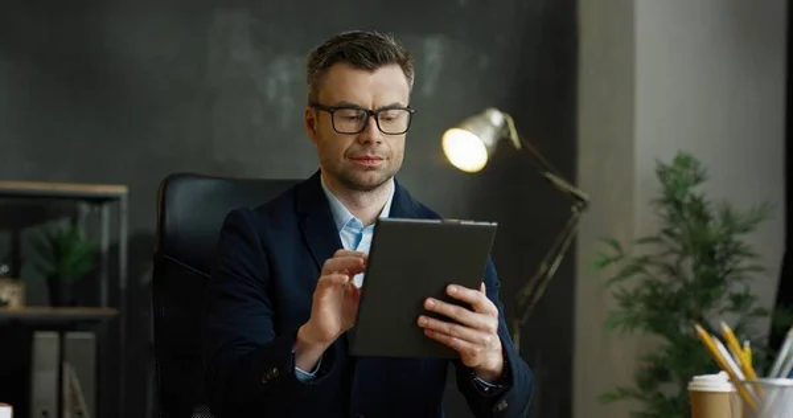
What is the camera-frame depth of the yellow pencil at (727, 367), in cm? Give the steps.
Edges: (695, 324), (757, 412)
Actual span parallel to the image plane ≈ 11.4 cm
Span in pixels = √((757 − 695)² + (412 − 324)²) = 108 px
Focal length ≈ 1280 px
Depth = focal length × actual span ÷ span in pixels = 1280 × 11.4 ÷ 108 = 135.1 cm
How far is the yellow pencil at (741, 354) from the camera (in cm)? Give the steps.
Edges: (723, 320), (757, 379)
Actual span parallel to the image plane ≈ 7.4 cm
Span in pixels = √((757 − 723)² + (379 − 320)²) = 68 px
Depth = focal length × actual span ÷ span in pixels = 1280 × 7.4 ÷ 68 = 139.3 cm
